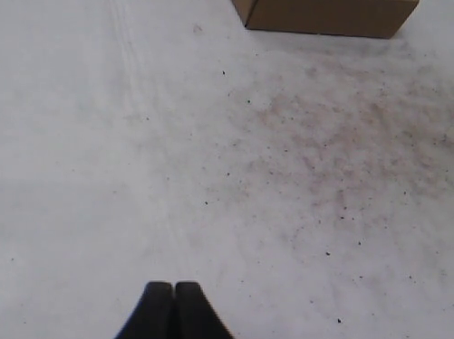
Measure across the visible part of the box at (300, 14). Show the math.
Actual span ≈ 15.5 cm
Edges: (238, 14), (410, 14)
Span in the image = 410 - 238 = 172 px
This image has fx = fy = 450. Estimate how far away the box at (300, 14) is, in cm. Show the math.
Distance = focal length × actual span / span in the image = 450 × 15.5 / 172 = 40.6 cm
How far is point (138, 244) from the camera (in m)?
0.225
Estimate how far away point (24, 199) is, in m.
0.228
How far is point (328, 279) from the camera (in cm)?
23.6
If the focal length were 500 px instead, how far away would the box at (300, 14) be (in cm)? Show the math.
Distance = focal length × actual span / span in the image = 500 × 15.5 / 172 = 45.1 cm
